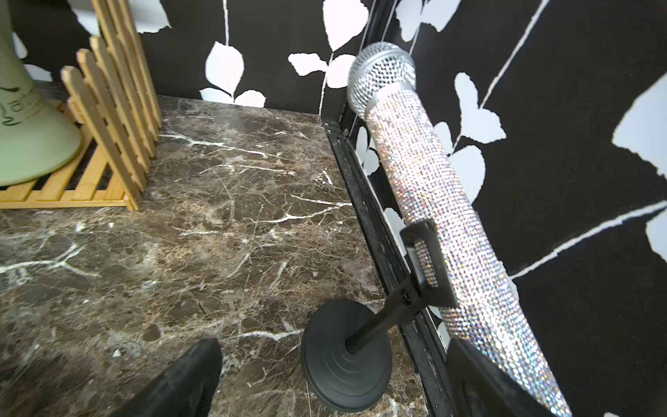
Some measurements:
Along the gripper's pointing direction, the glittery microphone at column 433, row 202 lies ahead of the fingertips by 62 mm.
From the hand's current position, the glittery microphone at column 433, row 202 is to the right.
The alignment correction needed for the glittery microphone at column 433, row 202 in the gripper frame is 58 mm to the right and 33 mm up.
